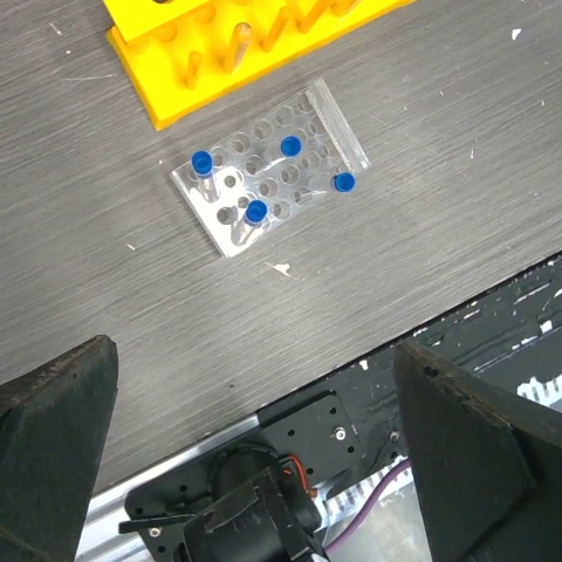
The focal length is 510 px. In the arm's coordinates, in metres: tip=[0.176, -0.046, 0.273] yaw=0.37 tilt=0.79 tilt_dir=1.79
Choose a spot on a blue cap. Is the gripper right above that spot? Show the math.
Blue cap: pixel (343, 182)
Going straight down, the gripper lands at: (210, 274)
Error right in the picture ≈ 0.085 m
Error up in the picture ≈ 0.067 m
Picture right, in the arm's axes = (cos(yaw), sin(yaw)) = (cos(0.37), sin(0.37)) = (0.932, 0.362)
Picture up, in the arm's axes = (-sin(yaw), cos(yaw)) = (-0.362, 0.932)
Move = error right · picture right + error up · picture up = 0.085 · (0.932, 0.362) + 0.067 · (-0.362, 0.932) = (0.055, 0.093) m
New position = tip + move = (0.176, -0.046) + (0.055, 0.093) = (0.231, 0.047) m
Length of the move = √(0.055² + 0.093²) = 0.108 m
Lined up (within 0.02 m)? 0.108 ≥ 0.02, so no
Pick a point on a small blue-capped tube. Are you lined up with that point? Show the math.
Small blue-capped tube: pixel (201, 160)
Going straight down, the gripper lands at: (210, 274)
Error right in the picture ≈ -0.007 m
Error up in the picture ≈ 0.079 m
Picture right, in the arm's axes = (cos(yaw), sin(yaw)) = (cos(0.37), sin(0.37)) = (0.932, 0.362)
Picture up, in the arm's axes = (-sin(yaw), cos(yaw)) = (-0.362, 0.932)
Move = error right · picture right + error up · picture up = -0.007 · (0.932, 0.362) + 0.079 · (-0.362, 0.932) = (-0.035, 0.071) m
New position = tip + move = (0.176, -0.046) + (-0.035, 0.071) = (0.141, 0.025) m
Length of the move = √((-0.035)² + 0.071²) = 0.079 m
Lined up (within 0.02 m)? 0.079 ≥ 0.02, so no
